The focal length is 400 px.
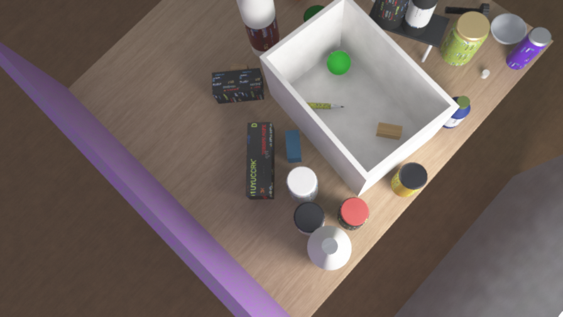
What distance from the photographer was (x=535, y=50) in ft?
3.26

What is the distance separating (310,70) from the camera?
3.792 feet

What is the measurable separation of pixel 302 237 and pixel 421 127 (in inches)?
16.89

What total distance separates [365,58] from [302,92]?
7.68 inches

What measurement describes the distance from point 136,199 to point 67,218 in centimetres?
149.7

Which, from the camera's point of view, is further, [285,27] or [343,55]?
[285,27]

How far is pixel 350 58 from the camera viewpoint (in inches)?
45.38

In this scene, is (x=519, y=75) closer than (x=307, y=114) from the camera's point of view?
No

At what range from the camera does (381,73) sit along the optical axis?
105.5 centimetres

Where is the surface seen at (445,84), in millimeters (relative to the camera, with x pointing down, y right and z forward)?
(-204, 455, 1109)

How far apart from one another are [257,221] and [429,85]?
543mm

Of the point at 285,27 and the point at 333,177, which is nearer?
the point at 333,177

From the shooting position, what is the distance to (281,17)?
1211mm

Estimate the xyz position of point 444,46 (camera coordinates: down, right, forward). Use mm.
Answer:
(-305, 444, 1091)

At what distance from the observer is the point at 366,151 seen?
108.1 cm

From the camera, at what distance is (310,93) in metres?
1.14

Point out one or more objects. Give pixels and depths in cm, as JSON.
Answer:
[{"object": "jar", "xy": [302, 184], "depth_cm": 94.1}, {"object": "bolt", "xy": [461, 10], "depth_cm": 112.6}, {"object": "can", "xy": [308, 217], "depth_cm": 94.6}, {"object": "box", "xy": [237, 85], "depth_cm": 108.9}]

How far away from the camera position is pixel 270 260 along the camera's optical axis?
1.04 meters
